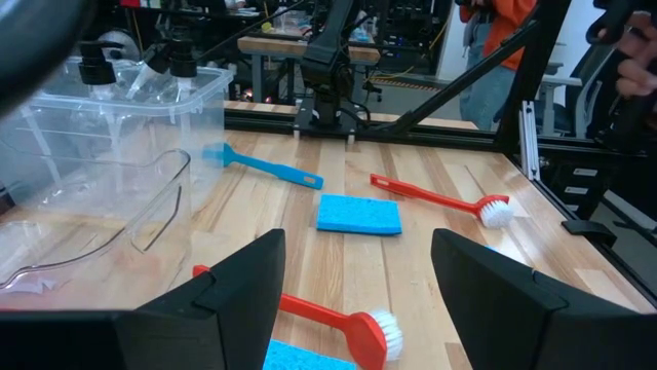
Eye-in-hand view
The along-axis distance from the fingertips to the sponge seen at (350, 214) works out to 278 mm.
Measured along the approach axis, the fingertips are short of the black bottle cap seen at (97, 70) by 225 mm.
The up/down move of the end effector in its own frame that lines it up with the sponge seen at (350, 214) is 115 mm down.
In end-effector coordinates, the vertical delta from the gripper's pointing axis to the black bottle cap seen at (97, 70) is 54 mm up.
